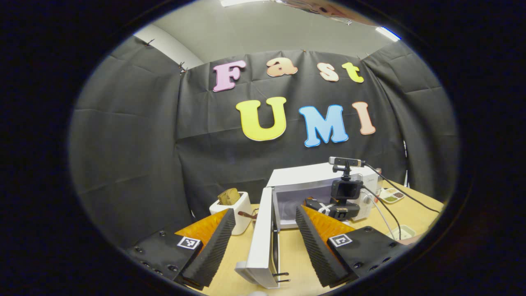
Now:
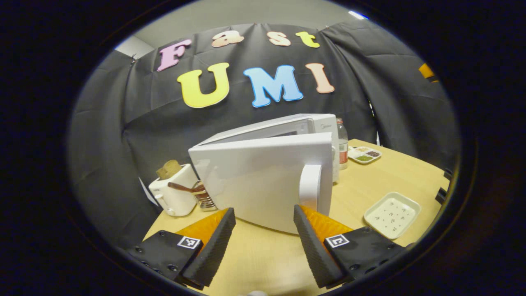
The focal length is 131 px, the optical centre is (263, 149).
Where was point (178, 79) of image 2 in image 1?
[237, 106]
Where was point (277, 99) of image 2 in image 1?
[326, 140]
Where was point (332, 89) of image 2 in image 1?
[373, 130]
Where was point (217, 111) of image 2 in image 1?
[272, 146]
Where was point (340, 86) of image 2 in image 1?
[380, 126]
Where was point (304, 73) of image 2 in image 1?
[351, 113]
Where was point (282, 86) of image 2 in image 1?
[332, 128]
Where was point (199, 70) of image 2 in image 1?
[258, 101]
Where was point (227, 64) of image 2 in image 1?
[284, 99]
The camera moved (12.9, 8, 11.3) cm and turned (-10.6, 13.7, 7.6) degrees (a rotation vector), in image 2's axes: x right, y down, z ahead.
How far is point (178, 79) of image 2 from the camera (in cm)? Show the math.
In image 1: (237, 106)
Lens distortion: too large to triangulate
Depth by eye ~ 63.3 cm
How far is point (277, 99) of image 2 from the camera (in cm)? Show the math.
In image 1: (326, 140)
Lens distortion: too large to triangulate
Depth by eye ~ 79.8 cm
